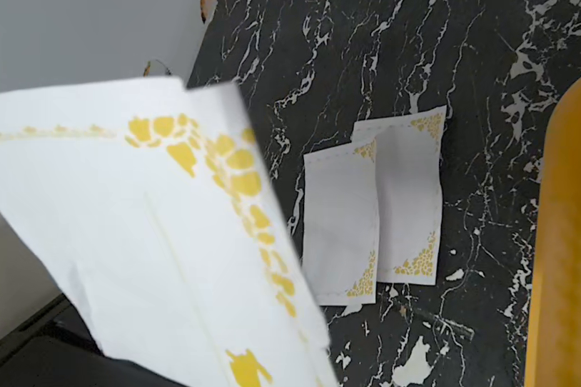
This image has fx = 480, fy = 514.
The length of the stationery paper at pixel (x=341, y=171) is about 143 millimetres.
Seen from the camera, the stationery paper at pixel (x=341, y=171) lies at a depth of 466 millimetres.
